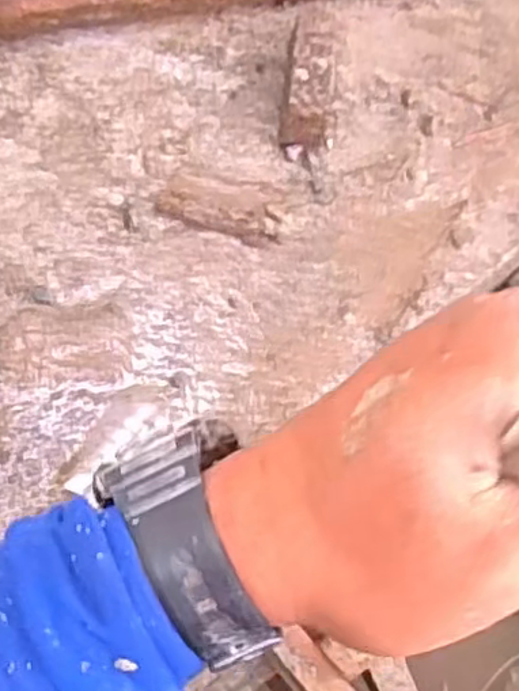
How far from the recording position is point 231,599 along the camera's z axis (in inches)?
8.30

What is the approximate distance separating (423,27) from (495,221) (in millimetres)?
226

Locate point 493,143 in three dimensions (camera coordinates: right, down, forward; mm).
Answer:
(236, -198, 977)

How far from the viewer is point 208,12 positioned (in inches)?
38.36

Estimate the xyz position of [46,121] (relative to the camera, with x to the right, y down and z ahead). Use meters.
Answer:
(-0.226, -0.227, 0.919)

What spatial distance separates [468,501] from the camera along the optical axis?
0.189 meters

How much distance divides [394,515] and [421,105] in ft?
2.773

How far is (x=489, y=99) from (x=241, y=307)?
0.347 m

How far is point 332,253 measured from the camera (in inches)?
36.10

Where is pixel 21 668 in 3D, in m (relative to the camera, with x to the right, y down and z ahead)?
(-0.062, 0.085, 0.203)

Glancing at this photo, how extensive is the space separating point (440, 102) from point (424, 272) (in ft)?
0.618

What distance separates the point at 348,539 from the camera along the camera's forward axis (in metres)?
0.201

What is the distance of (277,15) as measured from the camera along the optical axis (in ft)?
3.232

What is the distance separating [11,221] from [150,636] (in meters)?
0.741

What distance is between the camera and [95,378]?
0.837m

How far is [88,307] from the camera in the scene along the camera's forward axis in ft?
2.830

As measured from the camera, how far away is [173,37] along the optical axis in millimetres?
967
